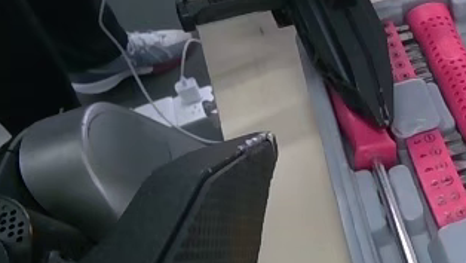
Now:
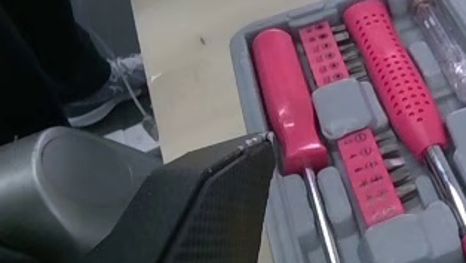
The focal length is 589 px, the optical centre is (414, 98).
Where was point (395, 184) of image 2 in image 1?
[465, 186]
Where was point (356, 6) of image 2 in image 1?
[421, 8]
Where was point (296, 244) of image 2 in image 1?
[370, 239]
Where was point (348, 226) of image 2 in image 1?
[419, 224]
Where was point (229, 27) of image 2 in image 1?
hidden
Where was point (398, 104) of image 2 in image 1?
out of view
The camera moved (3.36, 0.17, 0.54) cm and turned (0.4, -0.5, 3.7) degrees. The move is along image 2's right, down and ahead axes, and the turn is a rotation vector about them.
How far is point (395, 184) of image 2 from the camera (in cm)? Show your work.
Same point in image 1: (465, 186)
Lens distortion: small
With the camera's turn undone = (465, 186) rotated by (-0.4, 0.5, -3.7) degrees = (476, 187)
Disparity in x = 476 - 395 = 81 px
Pixels from centre = 476 - 414 = 62 px
Depth = (focal length * move right - pixels from centre * move ahead) / disparity = (589 * 3.36 - 62 * 0.54) / 81 = (1979.04 - 33.48) / 81 = 1945.56 / 81 = 24.0 cm
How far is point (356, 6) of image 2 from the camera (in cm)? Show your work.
Same point in image 1: (421, 8)
Lens distortion: small
With the camera's turn undone = (421, 8) rotated by (-0.4, 0.5, -3.7) degrees = (420, 12)
Disparity in x = 420 - 356 = 64 px
Pixels from centre = 420 - 414 = 6 px
Depth = (focal length * move right - pixels from centre * move ahead) / disparity = (589 * 3.36 - 6 * 0.54) / 64 = (1979.04 - 3.24) / 64 = 1975.8 / 64 = 30.9 cm
